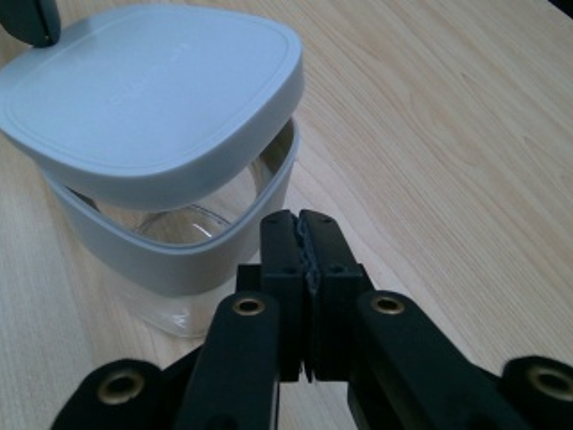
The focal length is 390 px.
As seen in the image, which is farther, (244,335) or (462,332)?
(462,332)

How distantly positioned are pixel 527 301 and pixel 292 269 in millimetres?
218

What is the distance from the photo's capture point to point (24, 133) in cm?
10.3

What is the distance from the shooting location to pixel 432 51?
35.5 cm

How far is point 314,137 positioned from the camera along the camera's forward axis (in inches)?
10.96

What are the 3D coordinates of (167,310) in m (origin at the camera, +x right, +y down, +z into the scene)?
(-0.061, 0.049, 0.194)

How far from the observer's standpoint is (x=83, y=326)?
18.7cm

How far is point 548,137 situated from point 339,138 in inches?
6.95

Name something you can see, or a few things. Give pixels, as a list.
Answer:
- clear jar (190, 269)

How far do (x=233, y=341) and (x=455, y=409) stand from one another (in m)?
0.032

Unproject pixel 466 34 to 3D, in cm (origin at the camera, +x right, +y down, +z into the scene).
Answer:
(16.9, -17.0, 37.7)

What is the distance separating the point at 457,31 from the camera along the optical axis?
37.8 centimetres

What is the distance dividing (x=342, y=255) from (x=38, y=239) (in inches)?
7.49

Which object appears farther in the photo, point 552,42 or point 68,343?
point 552,42

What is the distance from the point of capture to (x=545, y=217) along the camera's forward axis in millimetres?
278

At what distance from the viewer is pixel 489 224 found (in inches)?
10.48

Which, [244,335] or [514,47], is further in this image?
[514,47]

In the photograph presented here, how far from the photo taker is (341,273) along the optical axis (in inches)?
3.09
